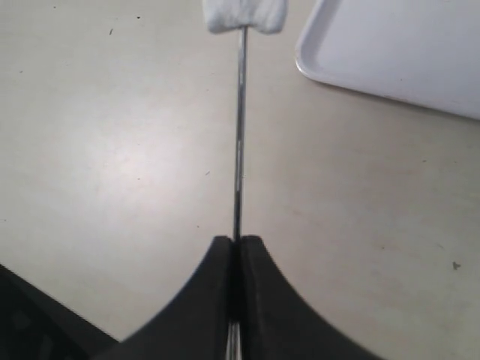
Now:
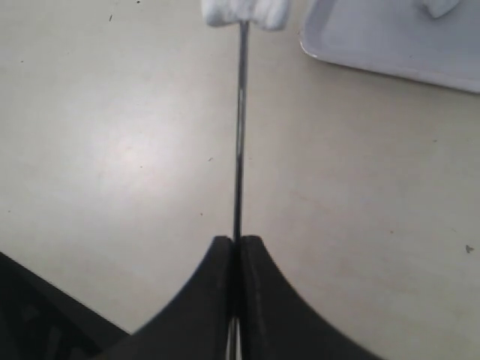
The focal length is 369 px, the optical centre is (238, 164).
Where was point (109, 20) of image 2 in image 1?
[110, 33]
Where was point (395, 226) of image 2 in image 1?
[386, 242]
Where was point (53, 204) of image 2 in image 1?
[49, 214]
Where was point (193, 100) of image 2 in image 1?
[191, 115]
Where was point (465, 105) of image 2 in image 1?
[452, 128]
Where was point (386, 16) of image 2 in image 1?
[379, 41]
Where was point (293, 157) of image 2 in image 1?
[288, 173]
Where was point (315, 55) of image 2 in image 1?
[310, 76]
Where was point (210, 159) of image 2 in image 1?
[207, 173]
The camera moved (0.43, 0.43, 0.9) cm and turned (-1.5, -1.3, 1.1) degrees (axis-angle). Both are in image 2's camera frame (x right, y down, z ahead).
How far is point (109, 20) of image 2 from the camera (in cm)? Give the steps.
Match in image 1: (110, 33)
Lens distortion: small
Without the rotation = (110, 33) rotated by (1.5, 1.3, -1.1) degrees = (116, 25)
Parallax in x = 116 - 109 = 7 px, too small to triangulate
Estimated depth ≈ 46.1 cm
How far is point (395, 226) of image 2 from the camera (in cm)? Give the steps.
Match in image 1: (386, 242)
Lens distortion: small
Without the rotation = (386, 242) rotated by (1.5, 1.3, -1.1) degrees = (396, 230)
Parallax in y = 230 - 226 = 4 px, too small to triangulate
Estimated depth ≈ 25.5 cm
